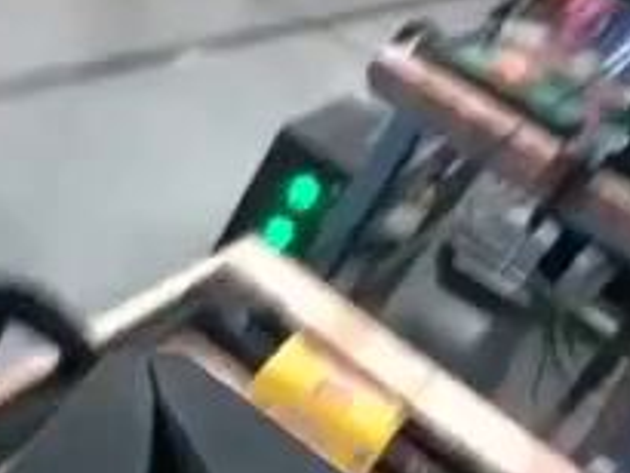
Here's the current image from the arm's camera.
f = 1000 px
1. Let me check the distance from the point at (305,50) to the point at (225,53). Answer in feet. Round it.
~2 ft
2. What's the length of the vector from the point at (219,465) to the point at (41,253), in feet? Round it.
~8 ft
3. Along the viewing direction, how far away is the point at (434,302), in feet? Round it.
~9 ft
4. Give the depth of the point at (305,50) relative to the camera. Answer in feet. Round it.
~15 ft
5. Is the point at (591,176) located more distant from the camera compared to the point at (219,465)? Answer yes or no.
yes
6. Distance of the point at (225,53) from camera < 25 ft? Answer yes or no.
yes
7. How far does the camera sit from the point at (496,84), in feet? Round it.
~6 ft
8. Estimate the distance from the camera to the point at (41,253). Answer in feet. Round it.
~8 ft
